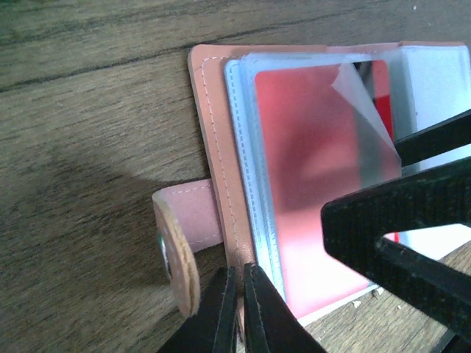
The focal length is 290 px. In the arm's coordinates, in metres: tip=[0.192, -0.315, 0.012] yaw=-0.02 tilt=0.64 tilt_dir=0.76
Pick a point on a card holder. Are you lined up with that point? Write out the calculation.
Card holder: pixel (213, 132)
Going straight down, the gripper lands at: (240, 284)
Offset right in the image ≈ -0.009 m
Offset up in the image ≈ 0.050 m
Image right, in the arm's axes = (cos(yaw), sin(yaw)) = (cos(-0.02), sin(-0.02)) = (1.000, -0.020)
Image up, in the arm's axes = (-sin(yaw), cos(yaw)) = (0.020, 1.000)
Move = offset right × image right + offset up × image up = -0.009 × (1.000, -0.020) + 0.050 × (0.020, 1.000) = (-0.008, 0.050) m
Goal = tip + move = (0.192, -0.315) + (-0.008, 0.050) = (0.184, -0.265) m
Length of the move = √((-0.008)² + 0.050²) = 0.051 m
Lined up (within 0.02 m)? 0.051 ≥ 0.02, so no
